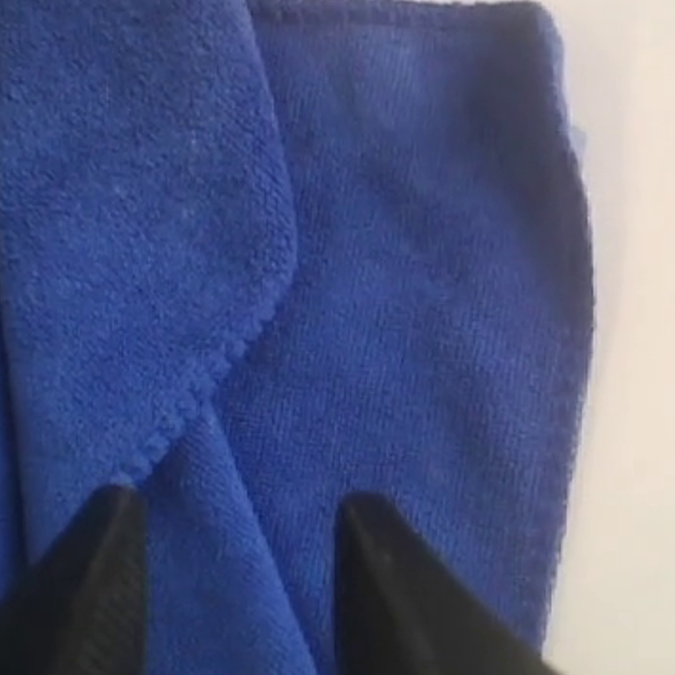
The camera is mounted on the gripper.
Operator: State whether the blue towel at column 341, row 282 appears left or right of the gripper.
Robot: Right.
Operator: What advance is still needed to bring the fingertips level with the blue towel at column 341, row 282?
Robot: 7.7 cm.
